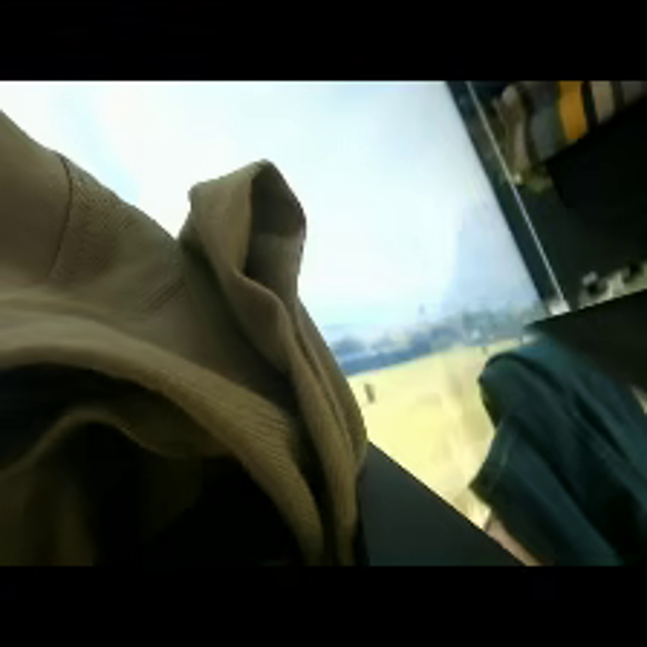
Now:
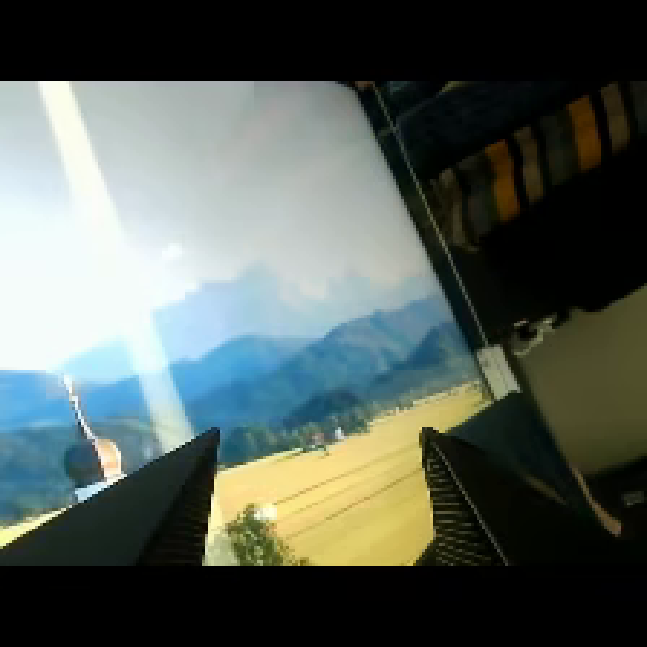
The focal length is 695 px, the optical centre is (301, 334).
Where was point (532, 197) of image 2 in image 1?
[602, 115]
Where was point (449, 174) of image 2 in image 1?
[511, 92]
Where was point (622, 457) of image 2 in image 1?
out of view
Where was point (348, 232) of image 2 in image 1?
[400, 145]
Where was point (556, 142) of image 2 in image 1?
out of view
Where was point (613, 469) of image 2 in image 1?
out of view
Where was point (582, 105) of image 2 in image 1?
out of view
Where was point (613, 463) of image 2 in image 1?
out of view
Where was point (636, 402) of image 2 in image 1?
out of view
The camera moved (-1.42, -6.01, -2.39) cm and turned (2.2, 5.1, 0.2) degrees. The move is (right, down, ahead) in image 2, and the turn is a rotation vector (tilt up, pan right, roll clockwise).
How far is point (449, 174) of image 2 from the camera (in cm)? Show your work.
Same point in image 1: (511, 92)
Lens distortion: small
With the camera's turn undone = (511, 92) rotated by (-2.2, -5.1, -0.2) degrees = (442, 126)
Shift in y = 126 - 174 = -48 px
Pixels from centre = 126 - 334 = -208 px
Depth = (focal length · move down - pixels from centre · move ahead) / shift = (695 · (-6.01) - (-208) · (-2.39)) / (-48) = (-4176.95 - 497.12) / (-48) = -4674.07 / (-48) = 97.4 cm
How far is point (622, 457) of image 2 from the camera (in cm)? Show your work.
Same point in image 1: out of view, so can't triangulate
Depth ≈ 234.5 cm
